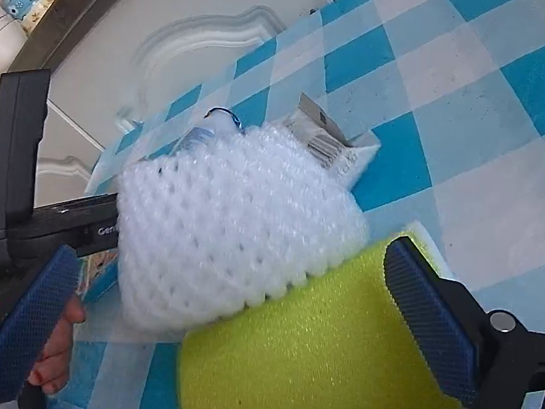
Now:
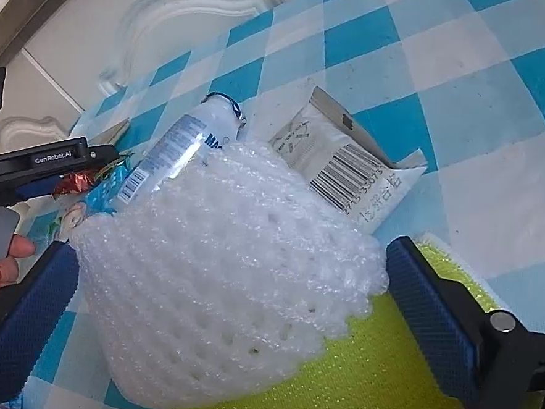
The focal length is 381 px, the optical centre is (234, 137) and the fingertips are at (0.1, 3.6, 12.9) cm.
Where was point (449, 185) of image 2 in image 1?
[444, 200]
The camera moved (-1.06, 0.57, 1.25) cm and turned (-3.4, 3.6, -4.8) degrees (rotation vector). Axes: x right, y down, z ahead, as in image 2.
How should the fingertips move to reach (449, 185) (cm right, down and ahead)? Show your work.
Match in image 1: (444, 200)
Lens distortion: large, but it has little effect on this depth
Corrected for the turn = (444, 200) rotated by (3.4, -3.6, 4.8) degrees = (407, 191)
Shift in x = 407 - 449 = -42 px
Pixels from centre = 407 - 234 = 173 px
Depth = (focal length * move right - pixels from centre * move ahead) / shift = (381 * (-1.06) - 173 * 1.25) / (-42) = (-403.86 - 216.25) / (-42) = -620.11 / (-42) = 14.8 cm
Right of the camera: about 9.5 cm
Down from the camera: about 2.1 cm
From the fingertips = (right, down, depth) - fingertips = (9.5, 2.1, 14.8) - (0.1, 3.6, 12.9) = (9.4, -1.5, 1.9) cm
Between the fingers? no
